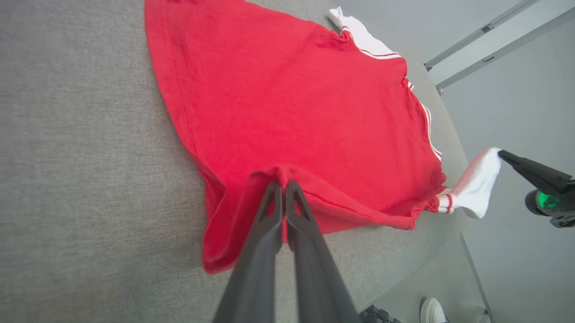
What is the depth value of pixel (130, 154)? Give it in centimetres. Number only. 14.1
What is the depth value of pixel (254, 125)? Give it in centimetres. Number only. 19.9
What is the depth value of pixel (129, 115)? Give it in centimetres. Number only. 14.6
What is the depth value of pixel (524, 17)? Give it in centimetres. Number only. 78.3
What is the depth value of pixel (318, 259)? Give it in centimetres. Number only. 6.6
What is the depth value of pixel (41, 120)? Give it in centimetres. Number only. 11.9
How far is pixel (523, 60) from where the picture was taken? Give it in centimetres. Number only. 80.1
